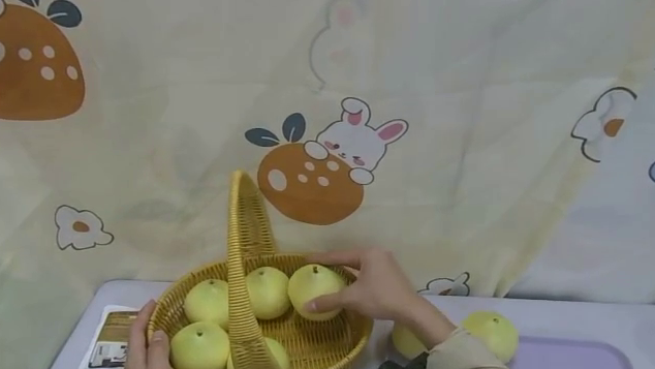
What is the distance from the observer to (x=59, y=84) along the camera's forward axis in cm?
50.3

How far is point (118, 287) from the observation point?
0.701 metres

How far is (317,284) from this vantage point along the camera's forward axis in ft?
1.828

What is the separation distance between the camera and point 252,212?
24.76 inches

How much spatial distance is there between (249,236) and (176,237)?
0.104 meters

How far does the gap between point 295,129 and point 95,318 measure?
40.7cm

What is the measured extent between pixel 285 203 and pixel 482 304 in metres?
0.325

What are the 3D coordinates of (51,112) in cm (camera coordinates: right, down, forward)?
(-29.5, -8.5, 52.0)

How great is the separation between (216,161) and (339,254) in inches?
7.49

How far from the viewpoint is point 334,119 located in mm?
507

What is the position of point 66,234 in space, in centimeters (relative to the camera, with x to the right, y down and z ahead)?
(-34.6, 7.3, 62.6)

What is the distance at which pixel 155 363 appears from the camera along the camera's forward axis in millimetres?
497

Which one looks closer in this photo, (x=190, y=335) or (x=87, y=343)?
(x=190, y=335)

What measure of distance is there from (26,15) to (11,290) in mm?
318

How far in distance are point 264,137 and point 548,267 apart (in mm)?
433

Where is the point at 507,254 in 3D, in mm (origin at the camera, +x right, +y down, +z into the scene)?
(245, 106, 657)

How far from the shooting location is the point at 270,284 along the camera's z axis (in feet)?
2.010

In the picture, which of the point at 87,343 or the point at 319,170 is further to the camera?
the point at 87,343

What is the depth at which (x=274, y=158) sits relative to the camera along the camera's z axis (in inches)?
22.53

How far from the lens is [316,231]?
632 millimetres
